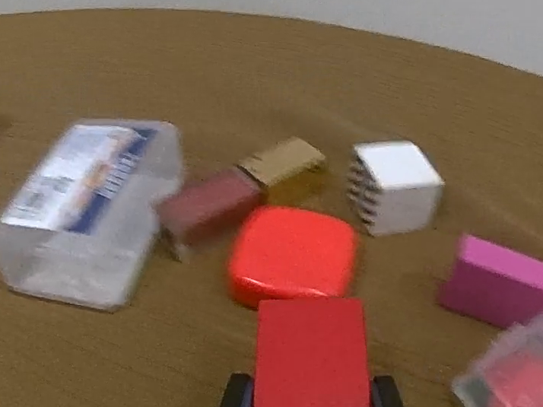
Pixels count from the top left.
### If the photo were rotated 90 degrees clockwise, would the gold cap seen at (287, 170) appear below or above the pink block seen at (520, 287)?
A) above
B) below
A

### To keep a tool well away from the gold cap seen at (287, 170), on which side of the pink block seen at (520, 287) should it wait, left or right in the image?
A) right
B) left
A

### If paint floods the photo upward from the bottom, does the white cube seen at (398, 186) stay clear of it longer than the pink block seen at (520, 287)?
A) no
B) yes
B

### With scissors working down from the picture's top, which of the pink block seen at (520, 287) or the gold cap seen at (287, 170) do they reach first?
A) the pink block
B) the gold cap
B

